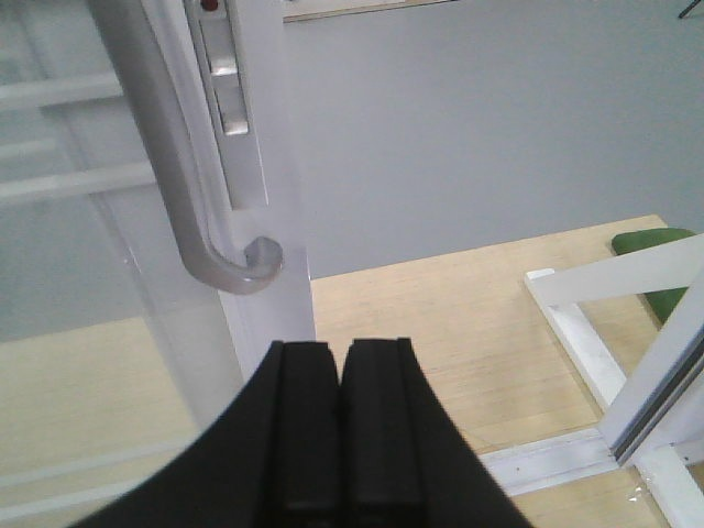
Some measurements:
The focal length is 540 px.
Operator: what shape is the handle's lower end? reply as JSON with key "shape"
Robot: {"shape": "curved hook"}
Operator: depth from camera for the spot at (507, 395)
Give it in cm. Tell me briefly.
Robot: Estimated at 114.5 cm.
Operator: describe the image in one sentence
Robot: A wrist or gripper camera view with dark jaws at the bottom, facing a grey lever-style handle on a pale frame with clear panels, with a light wood surface and white framing behind.
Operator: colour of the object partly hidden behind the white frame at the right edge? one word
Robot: Green
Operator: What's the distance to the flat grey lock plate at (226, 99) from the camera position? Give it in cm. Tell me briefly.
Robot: Looks like 31.8 cm.
